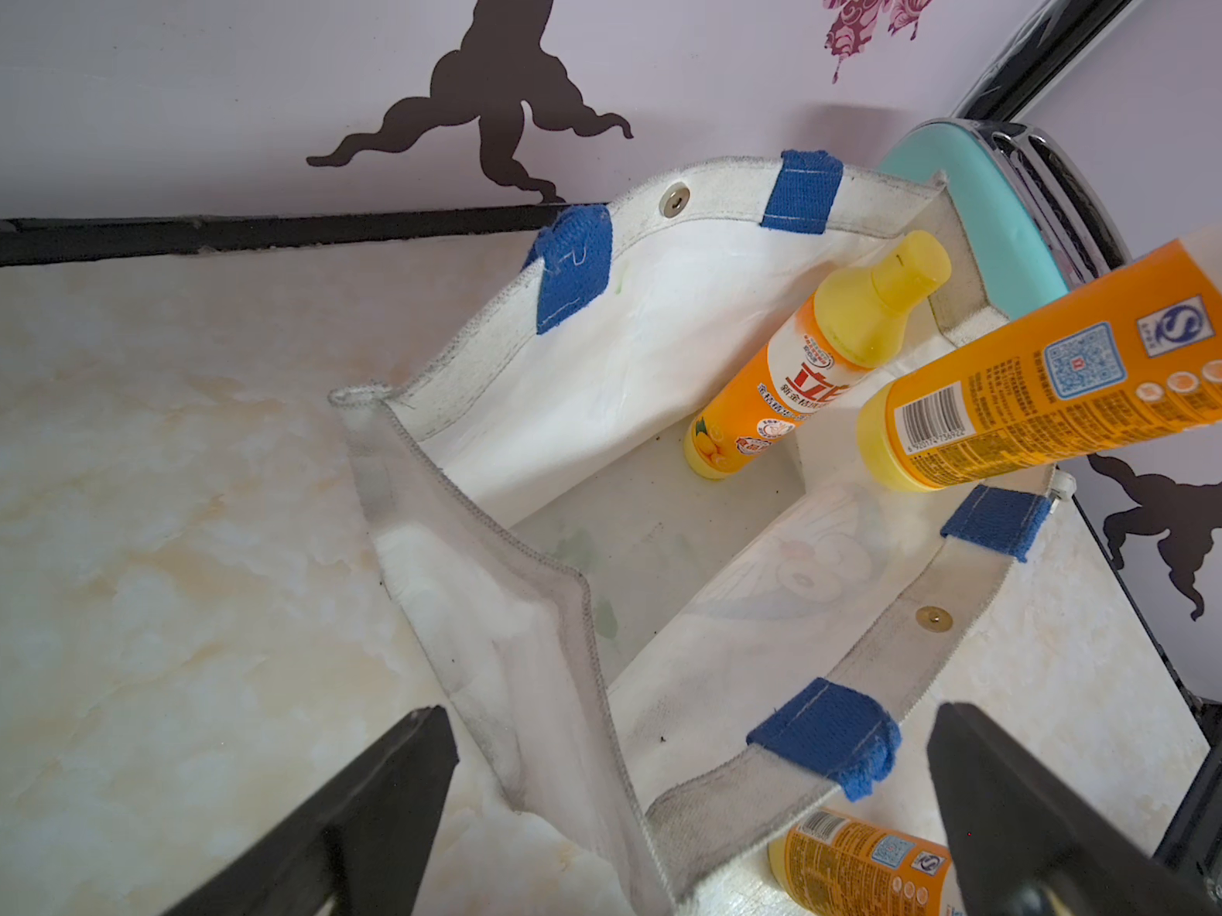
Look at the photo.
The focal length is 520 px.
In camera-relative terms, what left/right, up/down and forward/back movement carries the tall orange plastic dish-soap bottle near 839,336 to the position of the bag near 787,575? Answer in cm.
3.1 left, 11.3 down and 1.9 back
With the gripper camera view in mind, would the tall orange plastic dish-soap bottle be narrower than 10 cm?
Yes.
